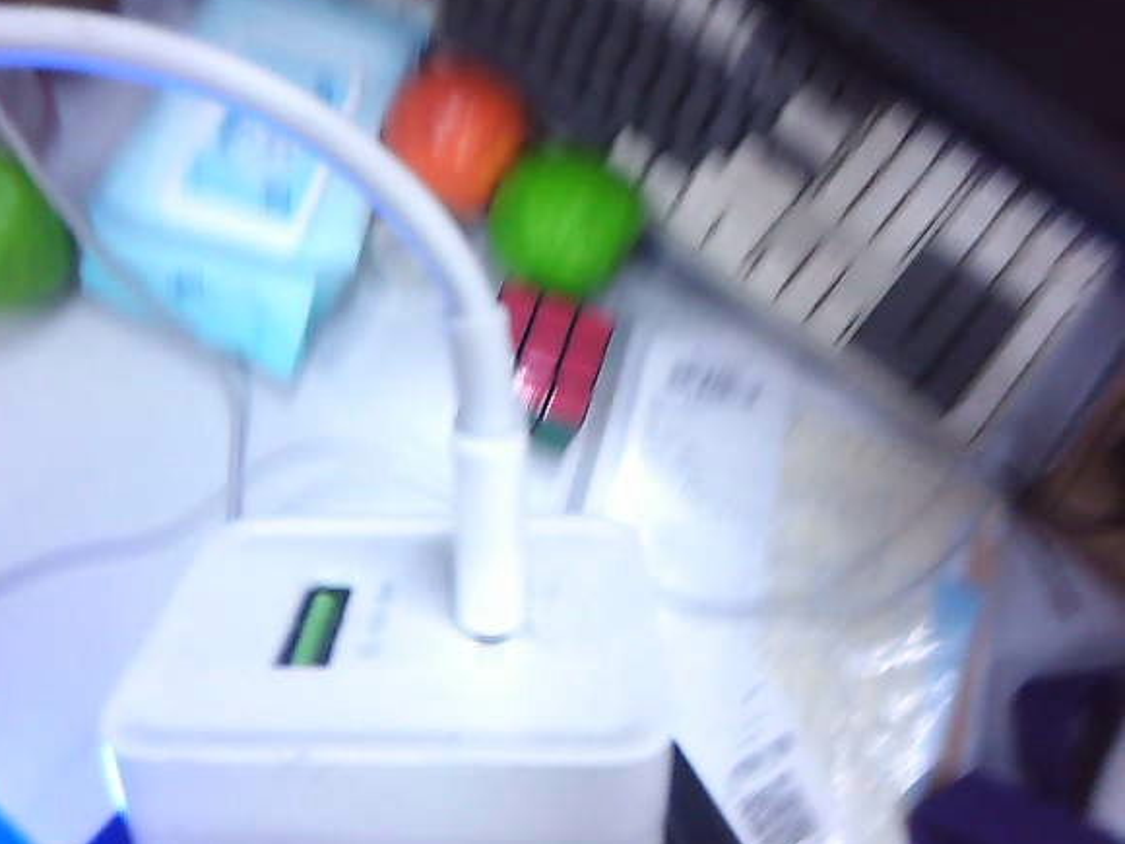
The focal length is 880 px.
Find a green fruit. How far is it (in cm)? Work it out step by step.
Position in the image: (567, 220)
Edges: (522, 279), (603, 163)
Size in the image = sqrt((603 - 522)^2 + (279 - 163)^2) = 141 px
Actual size: about 6.9 cm
Depth = focal length * actual size / size in the image = 880 * 6.9 / 141 = 43.1 cm
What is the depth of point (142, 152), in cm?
44.6
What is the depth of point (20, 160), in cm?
40.9
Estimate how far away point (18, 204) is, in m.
0.40
